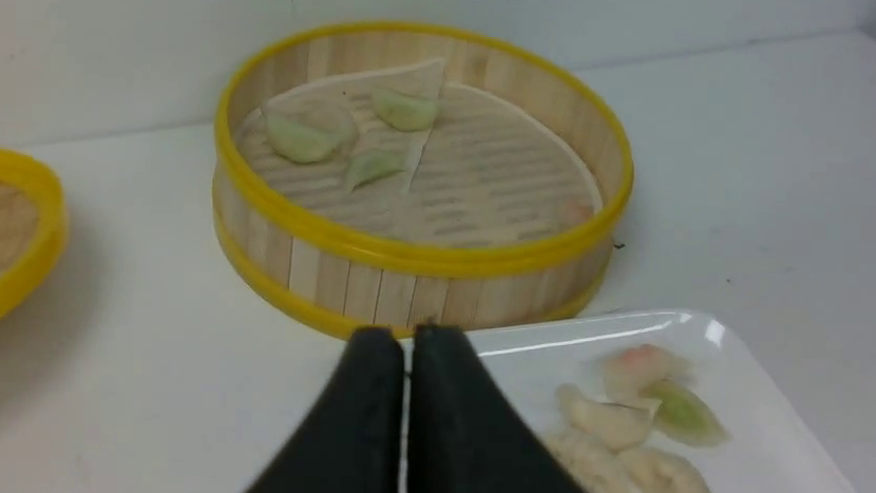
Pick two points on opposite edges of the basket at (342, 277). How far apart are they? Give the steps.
Actual size ~ 24.5 cm
Opposite edges: (213, 179), (631, 179)
Apparent size = 631 - 213 = 418 px
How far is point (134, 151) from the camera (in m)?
0.64
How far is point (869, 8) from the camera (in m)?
0.93
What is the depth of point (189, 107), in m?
0.67
